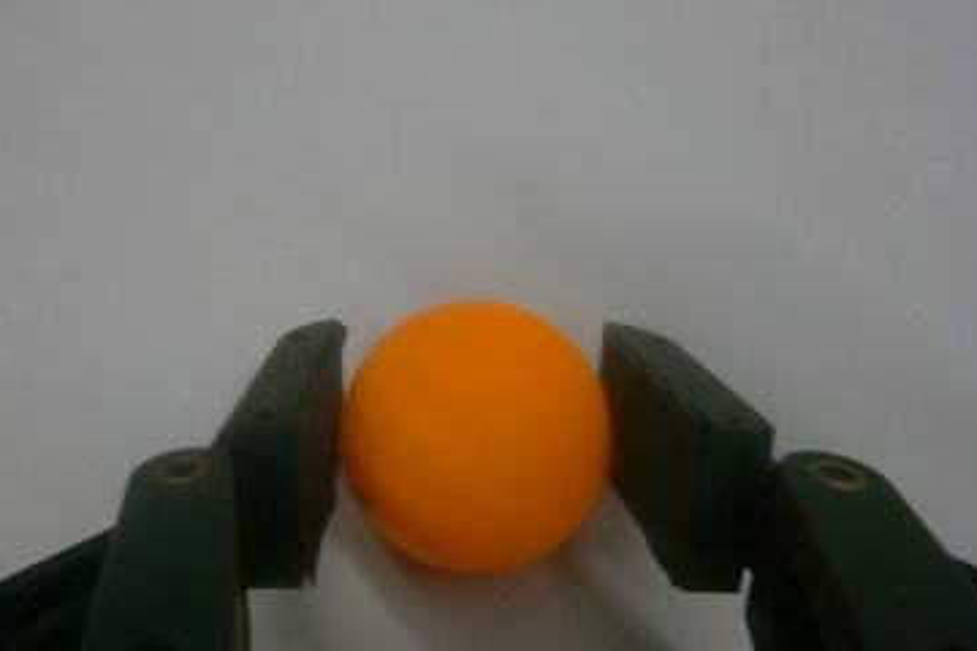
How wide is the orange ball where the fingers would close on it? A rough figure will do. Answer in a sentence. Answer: It measures about 4cm.
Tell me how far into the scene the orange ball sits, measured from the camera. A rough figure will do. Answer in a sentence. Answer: I'd estimate 8cm.
